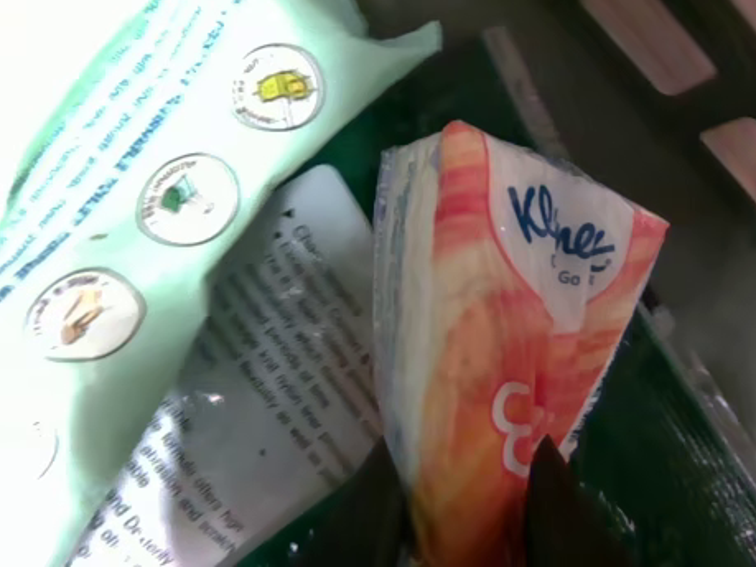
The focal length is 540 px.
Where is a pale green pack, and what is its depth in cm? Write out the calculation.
Position in the image: (234, 78)
Opposite edges: (20, 177), (205, 311)
Size in the image = sqrt((205 - 20)^2 + (311 - 177)^2) = 228 px
Actual size: about 2.8 cm
Distance = focal length * actual size / size in the image = 540 * 2.8 / 228 = 6.6 cm
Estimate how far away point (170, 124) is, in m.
0.070
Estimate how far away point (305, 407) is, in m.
0.094
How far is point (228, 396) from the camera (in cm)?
9.1
